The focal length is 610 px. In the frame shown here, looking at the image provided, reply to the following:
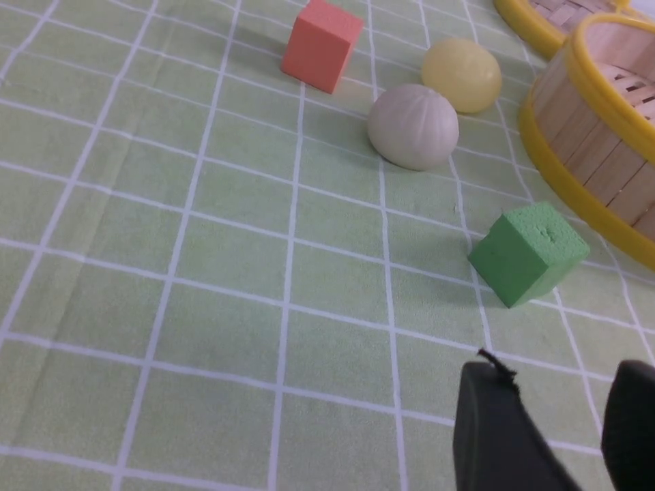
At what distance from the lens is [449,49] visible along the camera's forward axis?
397 millimetres

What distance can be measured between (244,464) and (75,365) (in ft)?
0.215

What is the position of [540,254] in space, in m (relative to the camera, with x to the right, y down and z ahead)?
(0.096, 0.004, 0.280)

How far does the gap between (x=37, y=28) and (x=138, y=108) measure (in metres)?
0.075

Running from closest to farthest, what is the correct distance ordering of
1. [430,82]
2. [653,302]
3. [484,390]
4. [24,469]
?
1. [484,390]
2. [24,469]
3. [653,302]
4. [430,82]

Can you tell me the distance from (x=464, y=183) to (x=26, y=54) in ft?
0.794

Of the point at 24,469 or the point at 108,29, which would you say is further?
the point at 108,29

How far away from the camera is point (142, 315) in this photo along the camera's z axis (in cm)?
22.7

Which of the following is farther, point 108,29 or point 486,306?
point 108,29

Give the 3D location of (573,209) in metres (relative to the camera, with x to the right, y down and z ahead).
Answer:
(0.150, -0.022, 0.380)

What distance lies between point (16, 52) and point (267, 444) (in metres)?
0.230

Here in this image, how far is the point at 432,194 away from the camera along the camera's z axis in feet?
1.121

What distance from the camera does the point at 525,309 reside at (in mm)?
302

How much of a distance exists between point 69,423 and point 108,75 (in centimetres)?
19.2

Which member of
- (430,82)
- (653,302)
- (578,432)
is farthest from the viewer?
(430,82)

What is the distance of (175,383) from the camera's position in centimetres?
21.3

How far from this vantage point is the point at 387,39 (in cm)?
45.4

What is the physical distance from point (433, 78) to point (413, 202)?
0.361ft

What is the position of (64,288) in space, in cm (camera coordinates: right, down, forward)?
(-9.6, 1.6, 22.3)

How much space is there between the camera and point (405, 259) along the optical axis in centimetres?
29.7

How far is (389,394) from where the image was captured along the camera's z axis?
240mm

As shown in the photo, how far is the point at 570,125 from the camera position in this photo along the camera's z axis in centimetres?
38.0
